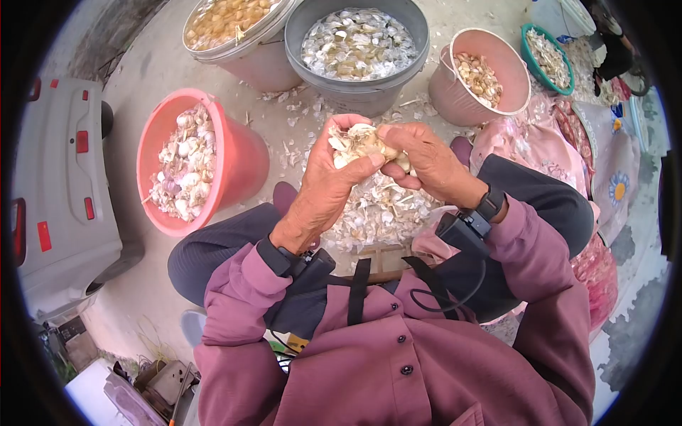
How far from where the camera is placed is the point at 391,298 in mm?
333

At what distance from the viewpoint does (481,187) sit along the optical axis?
20.0cm

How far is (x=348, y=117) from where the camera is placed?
22.9 cm

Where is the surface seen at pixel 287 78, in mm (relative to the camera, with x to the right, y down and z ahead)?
(-171, -386, 575)

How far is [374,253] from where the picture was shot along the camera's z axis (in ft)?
2.206

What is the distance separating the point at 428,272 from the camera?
41.6 cm

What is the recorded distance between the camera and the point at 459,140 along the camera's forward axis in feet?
1.992

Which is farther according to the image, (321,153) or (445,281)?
(445,281)

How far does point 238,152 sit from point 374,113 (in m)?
0.405

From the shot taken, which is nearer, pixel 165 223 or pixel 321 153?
pixel 321 153

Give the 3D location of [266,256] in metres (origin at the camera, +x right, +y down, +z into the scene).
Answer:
(-0.088, 0.059, 0.234)

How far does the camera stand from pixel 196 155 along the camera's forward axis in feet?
1.403

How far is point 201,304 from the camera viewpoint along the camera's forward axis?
9.92 inches

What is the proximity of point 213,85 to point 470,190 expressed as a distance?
2.988 ft

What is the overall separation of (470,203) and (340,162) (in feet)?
0.480

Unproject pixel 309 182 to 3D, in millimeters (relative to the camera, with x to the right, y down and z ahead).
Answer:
(-34, -23, 221)

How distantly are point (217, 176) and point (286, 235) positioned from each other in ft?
0.837

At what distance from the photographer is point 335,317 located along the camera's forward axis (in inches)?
14.20

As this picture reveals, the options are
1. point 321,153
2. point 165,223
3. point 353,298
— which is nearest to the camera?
point 321,153

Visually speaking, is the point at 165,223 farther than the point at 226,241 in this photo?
Yes

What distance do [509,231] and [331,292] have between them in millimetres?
302

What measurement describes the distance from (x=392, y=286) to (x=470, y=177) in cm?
22.9

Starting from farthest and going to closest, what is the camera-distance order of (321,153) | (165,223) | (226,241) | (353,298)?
(165,223)
(353,298)
(226,241)
(321,153)
